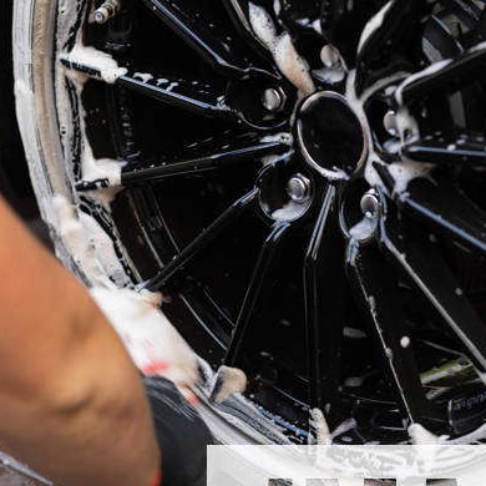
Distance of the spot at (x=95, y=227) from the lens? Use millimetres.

Maybe 1607 millimetres.

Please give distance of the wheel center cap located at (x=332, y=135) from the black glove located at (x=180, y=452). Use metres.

Around 0.243 metres.

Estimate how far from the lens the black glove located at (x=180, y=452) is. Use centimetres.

I'd say 142.1 centimetres.

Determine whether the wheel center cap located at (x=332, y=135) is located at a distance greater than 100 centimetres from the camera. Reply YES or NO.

YES

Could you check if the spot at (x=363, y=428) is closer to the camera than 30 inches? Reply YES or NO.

NO

